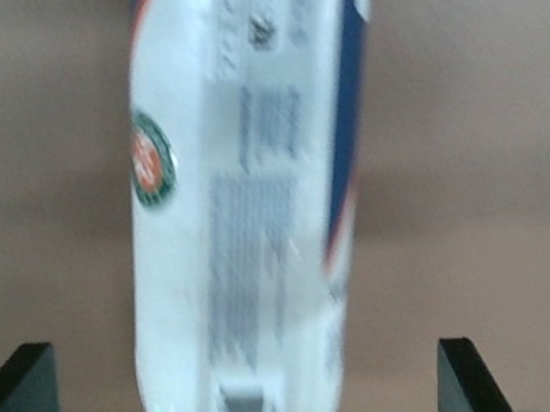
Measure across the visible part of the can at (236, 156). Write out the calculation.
Real size ≈ 6.4 cm
Opposite edges: (133, 156), (354, 156)
Size in the image = 354 − 133 = 221 px
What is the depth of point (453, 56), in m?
0.244
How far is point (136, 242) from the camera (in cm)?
19.8
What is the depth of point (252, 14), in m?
0.165
